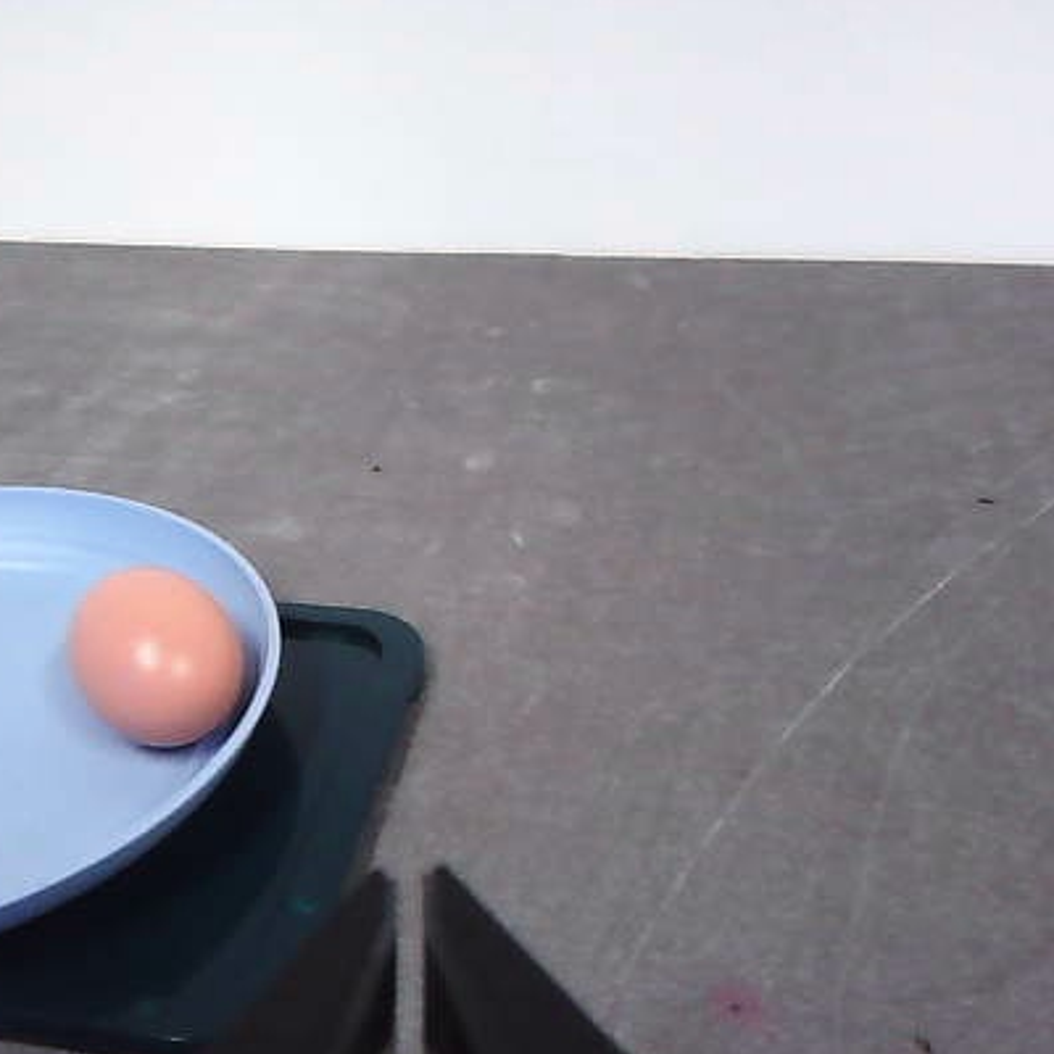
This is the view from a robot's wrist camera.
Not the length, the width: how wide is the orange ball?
40mm

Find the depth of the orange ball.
298mm

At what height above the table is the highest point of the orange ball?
46mm

